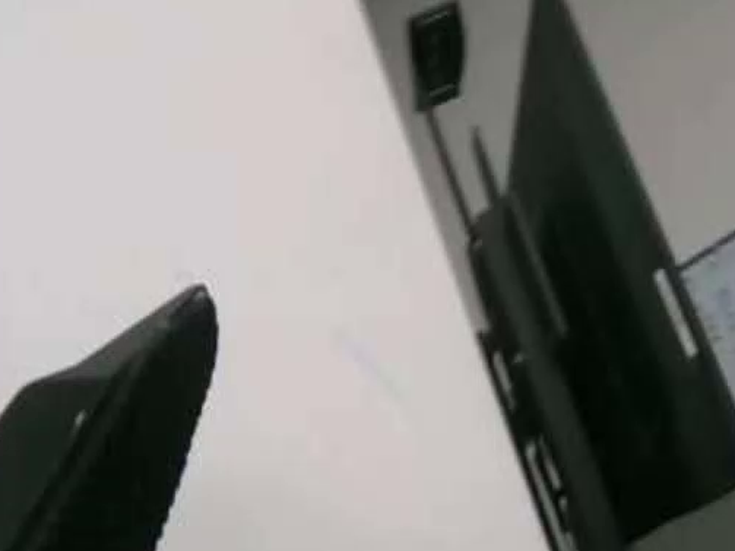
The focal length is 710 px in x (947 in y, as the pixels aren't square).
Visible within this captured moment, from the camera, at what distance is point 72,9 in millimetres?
1089

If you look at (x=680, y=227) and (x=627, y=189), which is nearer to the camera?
(x=627, y=189)

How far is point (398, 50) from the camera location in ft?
11.885

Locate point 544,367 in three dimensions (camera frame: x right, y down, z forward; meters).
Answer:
(0.254, 0.098, 0.995)

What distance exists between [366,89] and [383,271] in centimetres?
20.2

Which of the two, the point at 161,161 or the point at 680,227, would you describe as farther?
the point at 680,227

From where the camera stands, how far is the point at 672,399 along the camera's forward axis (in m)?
0.797

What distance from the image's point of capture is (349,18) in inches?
39.83

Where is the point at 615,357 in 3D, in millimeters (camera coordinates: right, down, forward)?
(320, 79, 886)

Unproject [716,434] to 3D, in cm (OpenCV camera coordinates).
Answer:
(38.1, 13.1, 74.2)

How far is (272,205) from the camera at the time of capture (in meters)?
0.971

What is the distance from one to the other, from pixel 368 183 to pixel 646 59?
113.62 inches

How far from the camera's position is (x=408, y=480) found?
33.99 inches

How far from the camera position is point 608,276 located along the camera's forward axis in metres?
0.869

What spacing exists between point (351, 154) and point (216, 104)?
0.663 feet

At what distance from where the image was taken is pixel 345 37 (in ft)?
3.346

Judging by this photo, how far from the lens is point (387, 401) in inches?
34.97

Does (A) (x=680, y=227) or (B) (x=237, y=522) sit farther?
(A) (x=680, y=227)

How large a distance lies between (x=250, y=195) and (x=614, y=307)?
1.612 feet

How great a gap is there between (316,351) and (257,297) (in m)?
0.096

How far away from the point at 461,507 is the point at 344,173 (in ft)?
1.187
